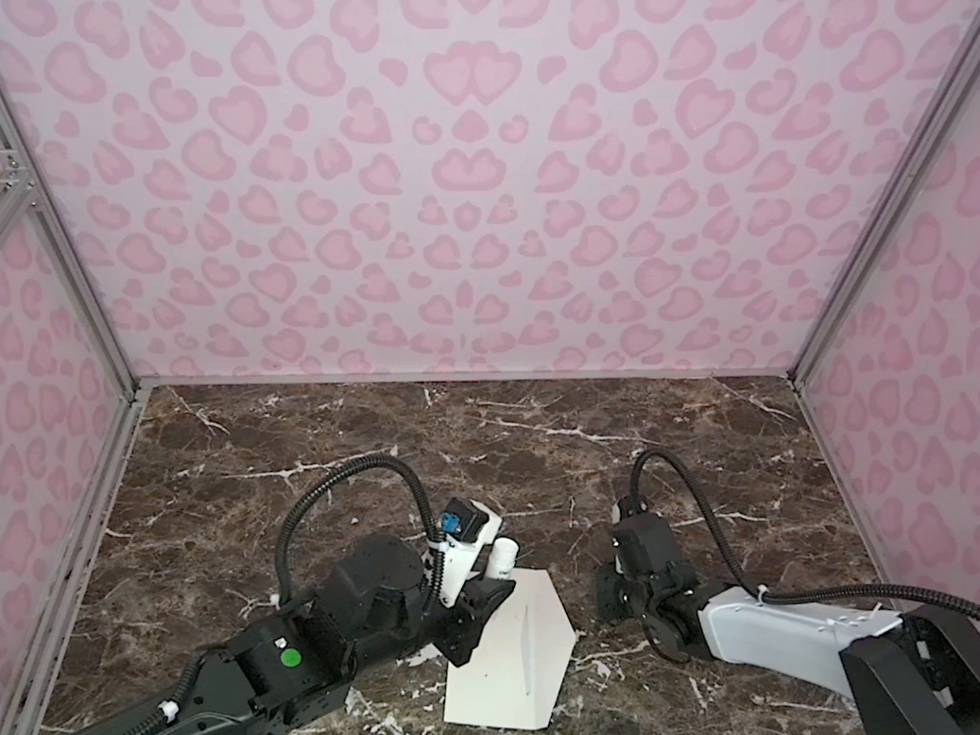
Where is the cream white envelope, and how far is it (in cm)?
(513, 674), 89.5 cm
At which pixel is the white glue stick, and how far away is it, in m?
(505, 555), 0.690 m
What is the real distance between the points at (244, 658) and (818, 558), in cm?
83.8
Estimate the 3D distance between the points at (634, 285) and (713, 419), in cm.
26.0
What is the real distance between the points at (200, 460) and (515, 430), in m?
0.509
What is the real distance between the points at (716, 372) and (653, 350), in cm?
13.1
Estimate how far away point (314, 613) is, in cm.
57.0
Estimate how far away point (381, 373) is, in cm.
126.7
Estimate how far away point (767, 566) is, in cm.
99.5
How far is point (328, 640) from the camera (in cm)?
55.9
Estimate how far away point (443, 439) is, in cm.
114.7
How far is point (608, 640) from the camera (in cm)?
92.8
